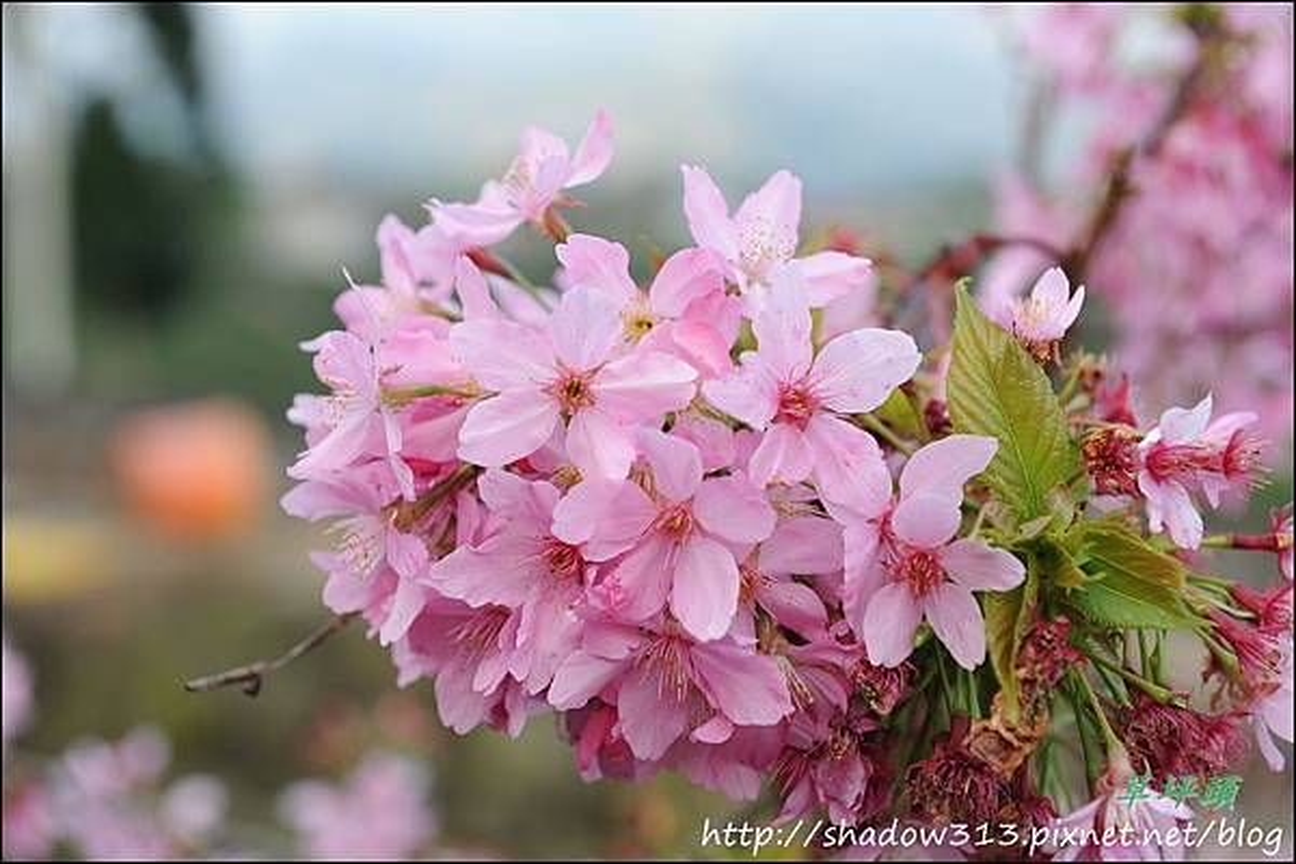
depth of the flower petal at (865, 368)
(Unit: cm) Answer: Roughly 29.5 cm.
Compute the depth of the single pink flower at (564, 387) in camera coordinates. (Unit: cm) Answer: Approximately 29.3 cm.
distance camera the point at (990, 394)
(Unit: cm) Answer: Its depth is about 30.7 cm.
How far is the point at (994, 547) located from the thin twig at (264, 668), in cm? Answer: That's roughly 13.3 cm.
